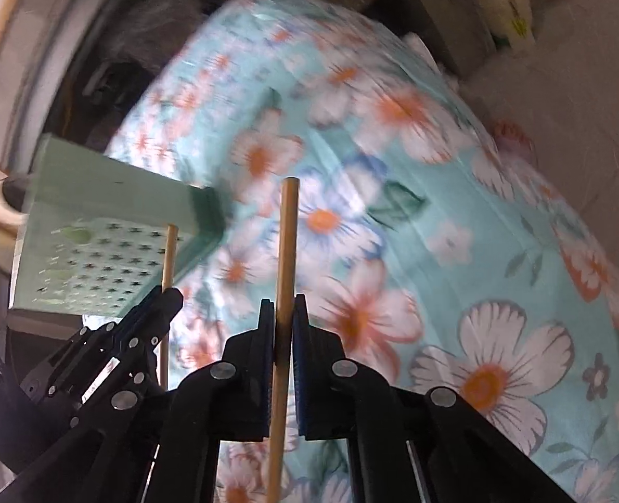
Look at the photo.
Query: If you measured from the camera, would point [282, 132] or point [144, 288] be closer?
Result: point [282, 132]
Query: Identify the one closer to the camera: point [500, 34] or point [307, 98].
Result: point [307, 98]
Query: Find the distance between point [466, 356] and the camera. In mm, please. A rough figure will do. Leave out the unit.
Result: 109
Query: Please determine how far apart point [144, 288] and point [307, 98] are. In mm, please. A rough figure will do. Leave out the unit.
Result: 214
